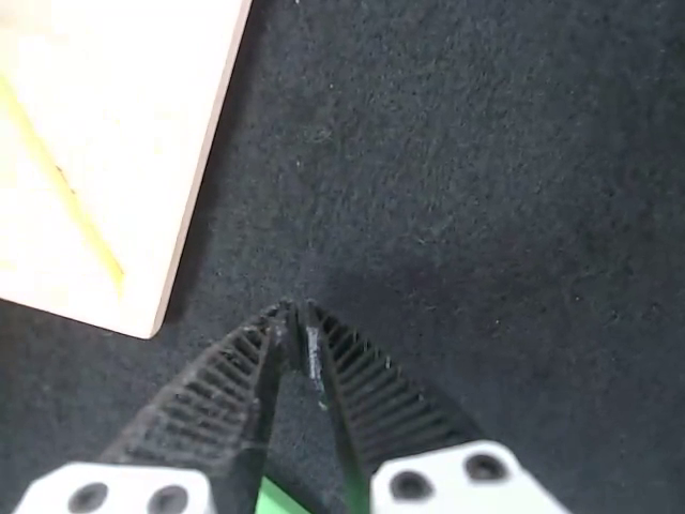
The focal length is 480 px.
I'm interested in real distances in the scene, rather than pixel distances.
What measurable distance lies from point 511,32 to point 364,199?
56mm

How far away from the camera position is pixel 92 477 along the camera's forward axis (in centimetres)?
7.5

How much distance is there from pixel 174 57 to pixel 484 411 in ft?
0.423

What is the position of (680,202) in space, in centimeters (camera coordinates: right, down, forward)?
(9.4, -1.3, 13.3)

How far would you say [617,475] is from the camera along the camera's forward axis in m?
0.146

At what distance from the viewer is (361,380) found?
99mm

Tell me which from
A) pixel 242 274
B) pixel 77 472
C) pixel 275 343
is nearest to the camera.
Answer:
pixel 77 472

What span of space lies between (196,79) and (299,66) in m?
0.026

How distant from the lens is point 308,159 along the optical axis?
0.130m

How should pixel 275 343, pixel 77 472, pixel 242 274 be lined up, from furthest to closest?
pixel 242 274 > pixel 275 343 > pixel 77 472

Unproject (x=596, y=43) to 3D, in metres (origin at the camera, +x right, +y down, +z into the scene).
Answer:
(0.067, -0.053, 0.126)

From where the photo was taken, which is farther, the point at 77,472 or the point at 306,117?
the point at 306,117

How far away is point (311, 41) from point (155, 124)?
45 mm

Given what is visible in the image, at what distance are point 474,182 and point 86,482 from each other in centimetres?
10.9

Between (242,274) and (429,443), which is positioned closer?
(429,443)

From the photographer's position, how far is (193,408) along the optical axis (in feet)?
0.299

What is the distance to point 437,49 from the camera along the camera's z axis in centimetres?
12.6

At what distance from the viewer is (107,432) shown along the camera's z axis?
14.2 cm

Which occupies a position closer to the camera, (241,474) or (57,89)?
(241,474)

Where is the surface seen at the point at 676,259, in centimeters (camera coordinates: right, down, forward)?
(9.5, 0.3, 13.6)

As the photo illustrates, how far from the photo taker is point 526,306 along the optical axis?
0.450 ft

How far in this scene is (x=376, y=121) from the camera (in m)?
0.128

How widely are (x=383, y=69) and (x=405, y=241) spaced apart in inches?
1.80
